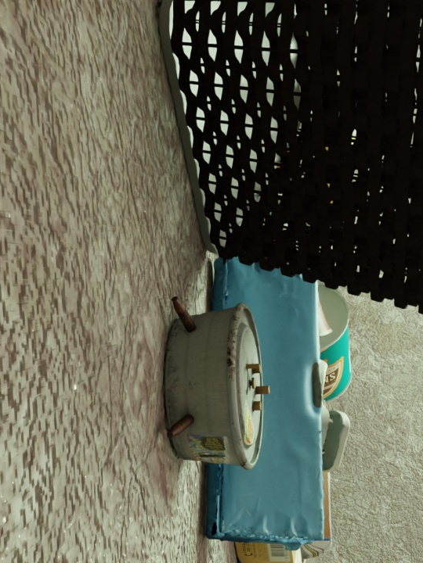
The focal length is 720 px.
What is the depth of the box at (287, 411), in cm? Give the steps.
Endpoints: (256, 263), (256, 542)
Physical span ≈ 22.2 cm
Span in the image = 542 - 263 = 279 px
Depth = focal length * physical span / span in the image = 720 * 22.2 / 279 = 57.3 cm
